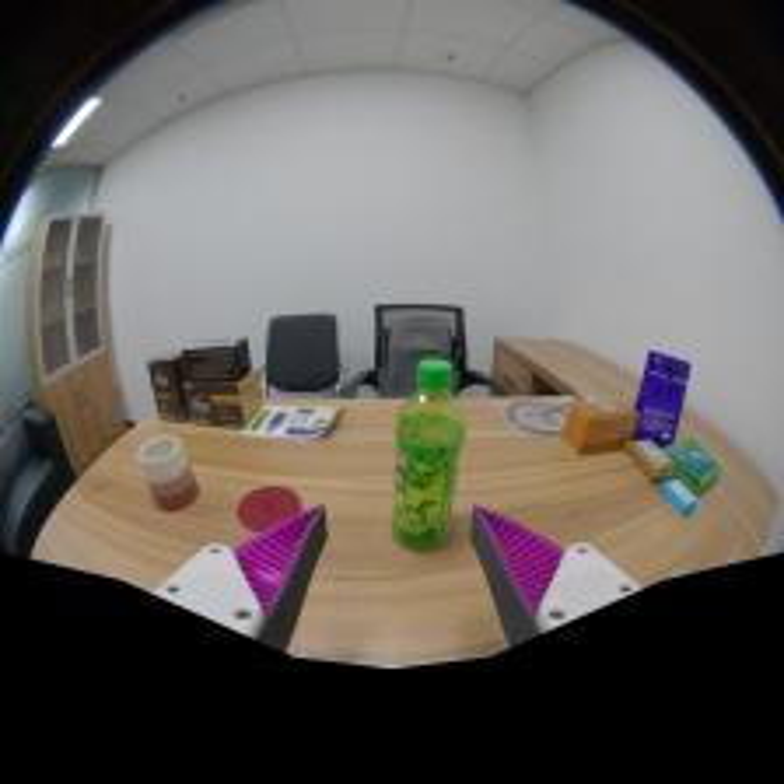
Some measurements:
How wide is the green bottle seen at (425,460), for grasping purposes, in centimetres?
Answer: 5.2 cm
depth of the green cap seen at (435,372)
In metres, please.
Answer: 0.242 m
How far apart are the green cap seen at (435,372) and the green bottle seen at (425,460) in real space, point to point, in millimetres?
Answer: 74 mm
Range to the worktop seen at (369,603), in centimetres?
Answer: 23.4 cm
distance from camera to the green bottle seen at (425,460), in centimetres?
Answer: 25.2 cm
